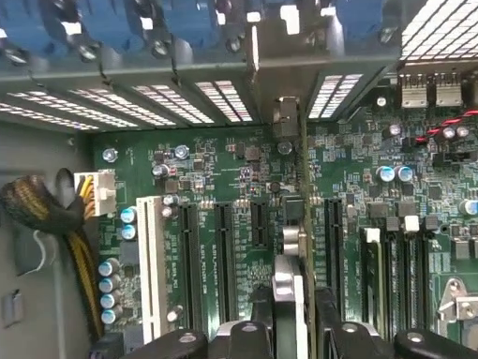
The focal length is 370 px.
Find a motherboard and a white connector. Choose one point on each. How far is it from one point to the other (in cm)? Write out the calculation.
Motherboard: pixel (443, 234), depth: about 20.9 cm
White connector: pixel (104, 182), depth: about 19.9 cm
Offset in the image plane: about 19.1 cm
Depth offset = 20.9 - 19.9 = 1.0 cm
Total distance = sqrt(offset in the image plane^2 + depth offset^2) = sqrt(19.1^2 + 1.0^2) = 19.1 cm
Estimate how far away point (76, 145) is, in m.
0.207
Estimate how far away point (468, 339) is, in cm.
20.7
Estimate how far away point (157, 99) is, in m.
0.139
